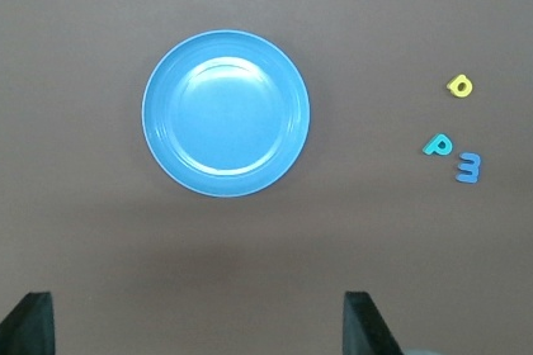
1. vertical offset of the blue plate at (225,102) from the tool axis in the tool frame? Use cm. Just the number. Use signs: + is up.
4
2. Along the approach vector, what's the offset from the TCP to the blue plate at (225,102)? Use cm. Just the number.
44
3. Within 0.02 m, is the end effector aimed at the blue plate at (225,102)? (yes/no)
No.
